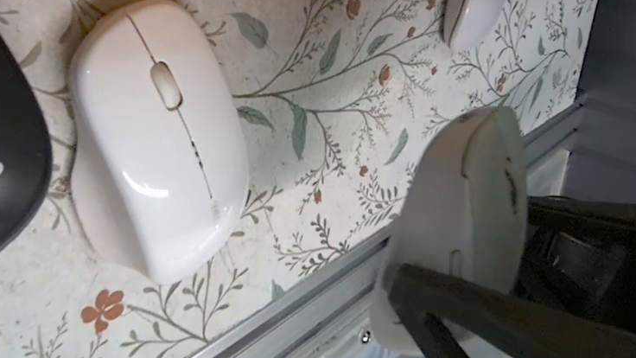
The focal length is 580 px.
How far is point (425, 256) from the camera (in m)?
0.195
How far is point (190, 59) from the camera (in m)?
0.202
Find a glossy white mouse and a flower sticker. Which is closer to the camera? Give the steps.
Glossy white mouse: at (158, 182), depth ≈ 19.5 cm
Flower sticker: at (106, 309), depth ≈ 23.5 cm
Compare the depths: 19.5 < 23.5
Answer: glossy white mouse
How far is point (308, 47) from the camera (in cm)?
28.1
